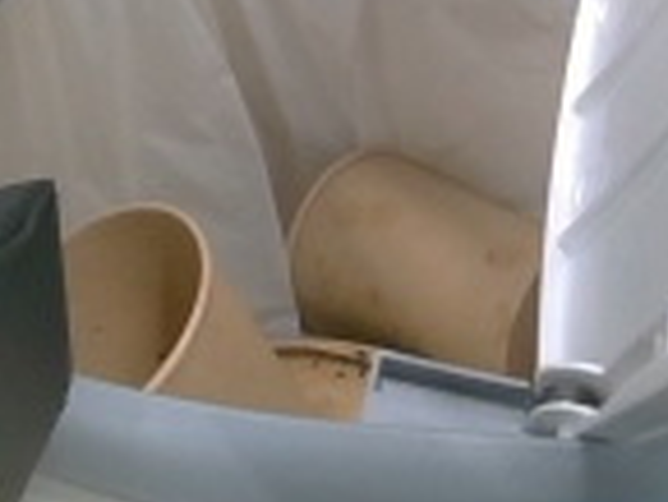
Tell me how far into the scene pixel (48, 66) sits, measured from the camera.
The distance from the camera to pixel (48, 66) comes out to 27.2 cm.
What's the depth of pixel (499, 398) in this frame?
From the lens, pixel (499, 398) is about 13.8 cm away.
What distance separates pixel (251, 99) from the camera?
From the viewpoint of this photo, pixel (251, 99) is 31.6 cm away.
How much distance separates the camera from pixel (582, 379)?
The estimated depth of pixel (582, 379) from the camera is 13.1 cm.
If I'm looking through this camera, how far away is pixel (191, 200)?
The range from the camera to pixel (191, 200) is 32.4 cm.
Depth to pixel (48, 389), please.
The distance from the camera to pixel (48, 389) comes out to 9.2 cm.
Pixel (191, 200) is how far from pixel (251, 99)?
A string stretched from pixel (251, 99) to pixel (191, 200) would measure 3.8 cm.
